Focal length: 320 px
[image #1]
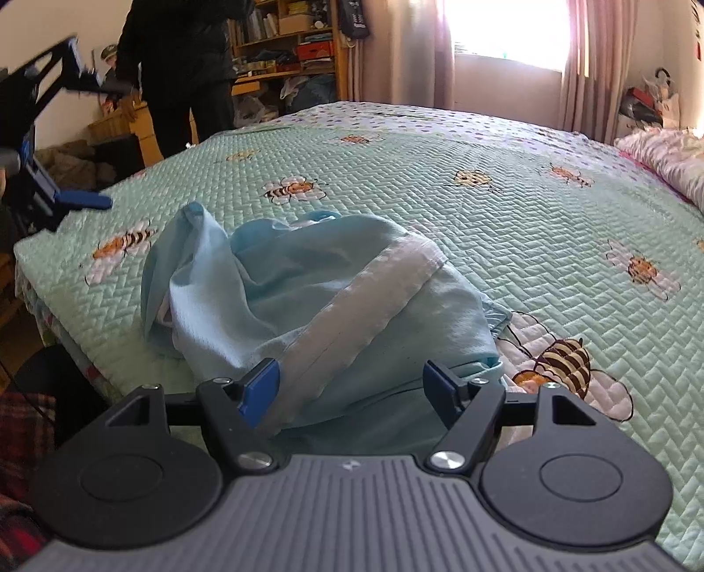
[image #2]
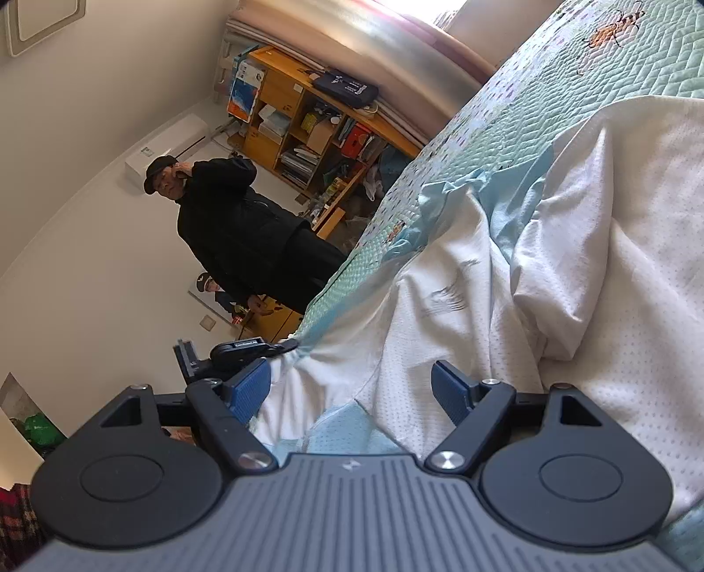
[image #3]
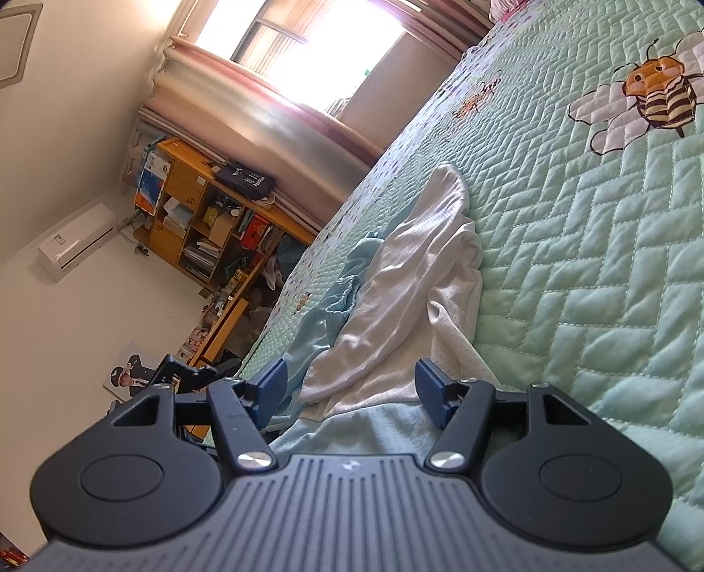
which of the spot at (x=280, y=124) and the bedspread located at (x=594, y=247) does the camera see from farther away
The spot at (x=280, y=124)
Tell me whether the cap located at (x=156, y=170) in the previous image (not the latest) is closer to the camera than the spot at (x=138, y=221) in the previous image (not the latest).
Yes
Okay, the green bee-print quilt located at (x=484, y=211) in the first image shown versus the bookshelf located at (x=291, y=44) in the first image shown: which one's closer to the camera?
The green bee-print quilt
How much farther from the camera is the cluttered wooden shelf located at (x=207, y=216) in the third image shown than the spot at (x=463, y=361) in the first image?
2250 mm
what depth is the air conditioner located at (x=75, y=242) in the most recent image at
Approx. 1961 mm
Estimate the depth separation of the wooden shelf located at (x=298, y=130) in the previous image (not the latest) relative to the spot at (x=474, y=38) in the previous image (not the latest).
Approx. 827 mm
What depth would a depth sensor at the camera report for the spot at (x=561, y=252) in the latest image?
Approx. 134 mm
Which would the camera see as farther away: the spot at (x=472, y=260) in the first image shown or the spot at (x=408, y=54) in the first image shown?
The spot at (x=408, y=54) in the first image shown
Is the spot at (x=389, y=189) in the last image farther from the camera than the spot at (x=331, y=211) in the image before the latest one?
No
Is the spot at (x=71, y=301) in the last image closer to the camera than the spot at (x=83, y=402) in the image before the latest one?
No
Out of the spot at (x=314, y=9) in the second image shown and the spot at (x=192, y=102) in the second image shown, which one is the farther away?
The spot at (x=192, y=102) in the second image shown
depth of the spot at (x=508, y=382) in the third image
Approx. 120 mm
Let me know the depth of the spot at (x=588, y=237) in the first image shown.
Approx. 411 mm
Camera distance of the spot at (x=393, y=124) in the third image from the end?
Approx. 1112 mm
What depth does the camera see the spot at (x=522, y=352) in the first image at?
Approx. 248 mm
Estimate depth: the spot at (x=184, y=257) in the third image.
Approx. 2587 mm
